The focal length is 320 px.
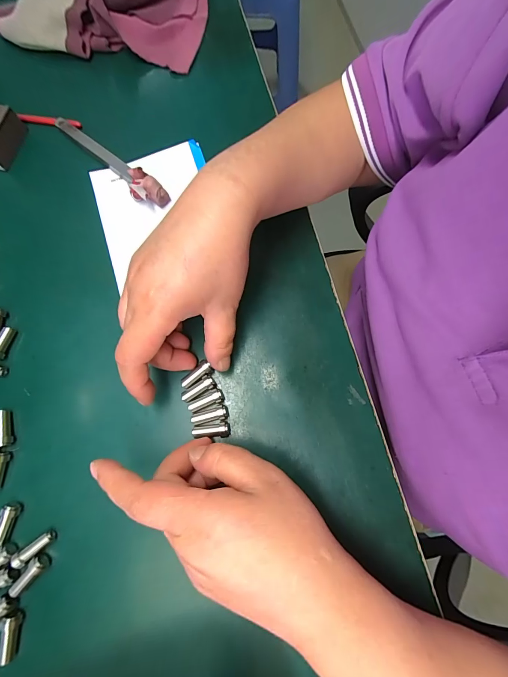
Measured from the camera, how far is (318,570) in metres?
0.154

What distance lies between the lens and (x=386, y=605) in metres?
0.158

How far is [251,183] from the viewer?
0.632ft

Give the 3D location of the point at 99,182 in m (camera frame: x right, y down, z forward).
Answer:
(-0.144, -0.144, 0.297)

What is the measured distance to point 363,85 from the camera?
257 mm

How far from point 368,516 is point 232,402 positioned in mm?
125

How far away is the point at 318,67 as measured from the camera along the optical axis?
135.3cm

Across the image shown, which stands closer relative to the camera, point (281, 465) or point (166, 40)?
point (281, 465)

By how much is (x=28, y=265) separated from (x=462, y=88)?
34.3 centimetres

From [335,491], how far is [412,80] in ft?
0.934

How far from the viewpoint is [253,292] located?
0.265 metres

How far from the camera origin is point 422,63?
204 millimetres

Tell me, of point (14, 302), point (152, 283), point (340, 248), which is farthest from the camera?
point (340, 248)

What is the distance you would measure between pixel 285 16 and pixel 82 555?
133.9 centimetres

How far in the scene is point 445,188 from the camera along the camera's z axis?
7.59 inches

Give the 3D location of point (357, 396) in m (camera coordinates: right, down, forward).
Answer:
(0.079, 0.044, 0.244)

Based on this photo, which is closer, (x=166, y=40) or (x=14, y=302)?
(x=14, y=302)

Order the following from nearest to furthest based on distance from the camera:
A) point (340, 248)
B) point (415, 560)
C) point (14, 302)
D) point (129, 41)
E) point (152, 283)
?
point (152, 283)
point (415, 560)
point (14, 302)
point (129, 41)
point (340, 248)

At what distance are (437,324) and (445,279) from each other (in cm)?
2.8

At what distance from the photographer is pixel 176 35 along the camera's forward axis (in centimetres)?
33.2

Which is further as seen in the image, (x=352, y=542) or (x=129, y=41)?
(x=129, y=41)

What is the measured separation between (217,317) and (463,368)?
0.506 feet

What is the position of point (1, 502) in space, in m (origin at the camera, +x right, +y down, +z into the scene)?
(-0.182, 0.118, 0.230)
